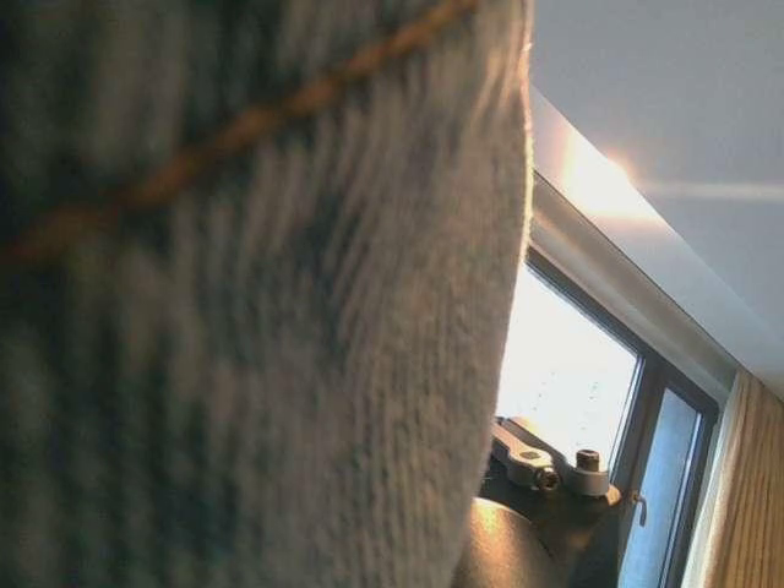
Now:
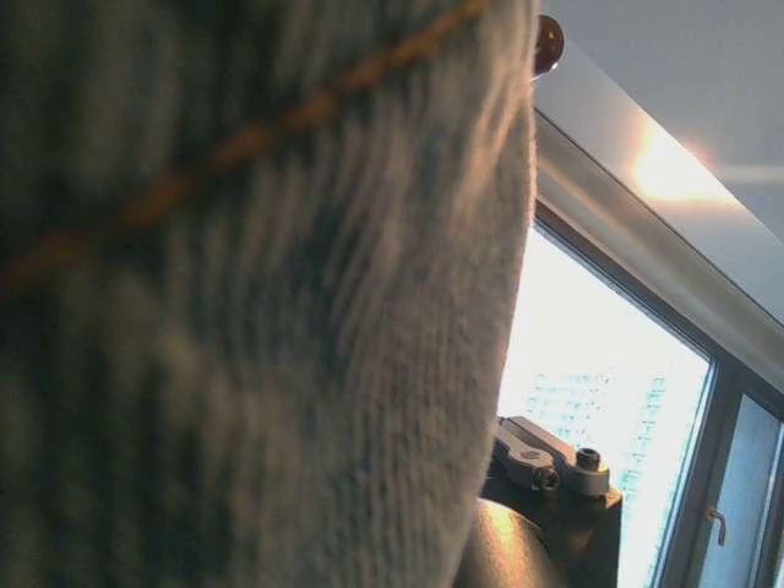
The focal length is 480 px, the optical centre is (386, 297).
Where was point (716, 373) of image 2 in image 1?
[642, 367]
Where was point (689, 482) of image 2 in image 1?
[616, 469]
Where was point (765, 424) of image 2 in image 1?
[684, 415]
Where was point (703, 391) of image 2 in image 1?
[631, 384]
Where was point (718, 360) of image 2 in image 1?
[644, 356]
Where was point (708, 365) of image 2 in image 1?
[635, 360]
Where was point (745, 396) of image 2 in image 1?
[667, 389]
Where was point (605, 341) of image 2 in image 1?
[544, 339]
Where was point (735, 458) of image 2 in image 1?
[658, 446]
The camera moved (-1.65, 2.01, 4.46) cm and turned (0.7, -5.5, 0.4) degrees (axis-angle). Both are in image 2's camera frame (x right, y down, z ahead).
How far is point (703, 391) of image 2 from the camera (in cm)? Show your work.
In image 1: (631, 384)
Lens distortion: small
Corrected for the turn = (631, 384) rotated by (-0.7, 5.5, -0.4) degrees = (694, 393)
Shift in x = 694 - 703 = -9 px, too small to triangulate
Depth by eye: about 198.0 cm
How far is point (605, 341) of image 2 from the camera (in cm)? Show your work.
In image 1: (544, 339)
Lens distortion: small
Corrected for the turn = (544, 339) rotated by (-0.7, 5.5, -0.4) degrees = (597, 345)
Shift in x = 597 - 605 = -8 px, too small to triangulate
Depth by eye: about 188.2 cm
